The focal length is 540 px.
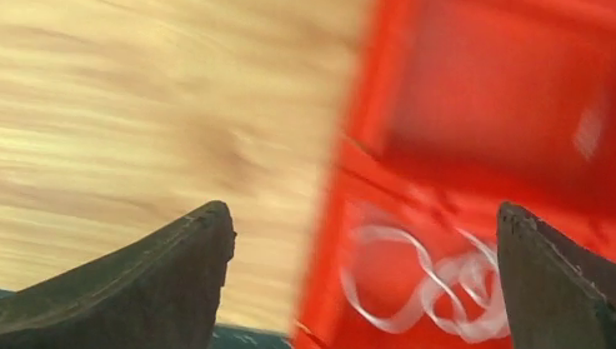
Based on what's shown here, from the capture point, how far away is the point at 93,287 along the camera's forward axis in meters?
0.093

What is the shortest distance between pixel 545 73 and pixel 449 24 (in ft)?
0.234

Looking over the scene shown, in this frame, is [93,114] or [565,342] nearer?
[565,342]

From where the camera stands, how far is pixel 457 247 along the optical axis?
1.147ft

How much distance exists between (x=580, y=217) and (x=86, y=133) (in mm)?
291

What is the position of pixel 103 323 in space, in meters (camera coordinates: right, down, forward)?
(-0.031, 0.023, 0.088)

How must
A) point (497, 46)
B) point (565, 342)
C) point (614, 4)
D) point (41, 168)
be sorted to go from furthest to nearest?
point (41, 168) → point (497, 46) → point (614, 4) → point (565, 342)

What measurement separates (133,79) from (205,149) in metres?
0.059

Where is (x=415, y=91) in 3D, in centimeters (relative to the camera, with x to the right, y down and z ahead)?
(6.8, -5.2, 32.9)

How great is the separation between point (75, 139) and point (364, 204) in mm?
180

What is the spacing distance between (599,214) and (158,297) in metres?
0.258

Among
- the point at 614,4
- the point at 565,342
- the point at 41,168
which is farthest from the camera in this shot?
the point at 41,168

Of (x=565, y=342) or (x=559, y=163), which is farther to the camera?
(x=559, y=163)

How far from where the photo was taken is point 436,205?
0.267 m

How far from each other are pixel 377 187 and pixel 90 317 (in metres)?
0.213

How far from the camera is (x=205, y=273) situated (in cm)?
13.3

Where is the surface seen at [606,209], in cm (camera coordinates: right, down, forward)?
(17.1, 2.0, 28.8)

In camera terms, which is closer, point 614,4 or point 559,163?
point 614,4

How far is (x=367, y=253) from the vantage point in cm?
35.4

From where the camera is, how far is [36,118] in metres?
0.341

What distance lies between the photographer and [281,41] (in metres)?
0.326

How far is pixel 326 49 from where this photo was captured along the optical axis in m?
0.326

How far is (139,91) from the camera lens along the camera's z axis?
33.6 cm
